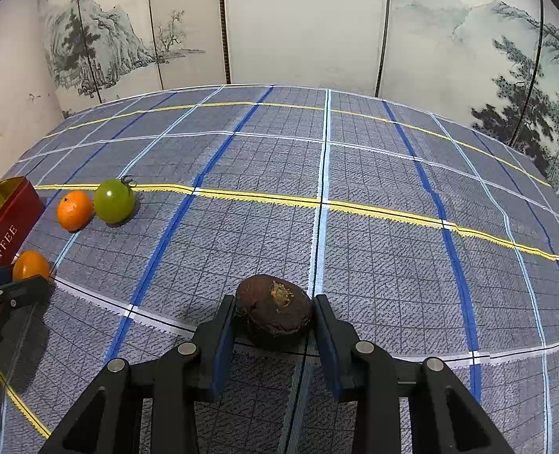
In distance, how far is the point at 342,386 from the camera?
6.1 centimetres

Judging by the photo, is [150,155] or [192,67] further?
[192,67]

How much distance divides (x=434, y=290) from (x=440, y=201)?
0.099 m

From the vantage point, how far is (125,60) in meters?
0.830

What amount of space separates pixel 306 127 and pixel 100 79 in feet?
4.654

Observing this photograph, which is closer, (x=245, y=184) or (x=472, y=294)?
(x=472, y=294)

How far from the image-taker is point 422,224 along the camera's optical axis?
0.167m

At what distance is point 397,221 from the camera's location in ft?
0.555

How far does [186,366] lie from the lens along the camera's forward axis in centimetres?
6.5

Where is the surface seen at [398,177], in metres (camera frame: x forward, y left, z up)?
(0.210, -0.114, 0.049)

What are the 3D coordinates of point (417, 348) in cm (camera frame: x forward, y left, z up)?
(10.5, -7.6, -6.5)

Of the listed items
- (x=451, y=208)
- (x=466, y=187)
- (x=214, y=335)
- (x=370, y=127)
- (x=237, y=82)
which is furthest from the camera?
(x=237, y=82)

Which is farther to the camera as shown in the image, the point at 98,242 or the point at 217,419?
the point at 98,242

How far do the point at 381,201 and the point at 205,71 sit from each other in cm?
87.7

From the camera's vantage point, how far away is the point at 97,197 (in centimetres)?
15.0

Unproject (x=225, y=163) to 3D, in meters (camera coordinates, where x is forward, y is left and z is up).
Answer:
(0.219, 0.050, 0.061)

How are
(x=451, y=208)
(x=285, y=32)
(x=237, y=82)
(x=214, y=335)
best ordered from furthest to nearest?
(x=237, y=82)
(x=285, y=32)
(x=451, y=208)
(x=214, y=335)

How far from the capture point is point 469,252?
5.80 inches

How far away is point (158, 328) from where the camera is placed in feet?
0.374

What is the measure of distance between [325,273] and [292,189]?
0.078 metres

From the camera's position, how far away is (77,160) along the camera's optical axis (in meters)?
0.258

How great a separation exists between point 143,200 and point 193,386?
17.2cm

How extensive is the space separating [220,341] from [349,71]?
79.8cm
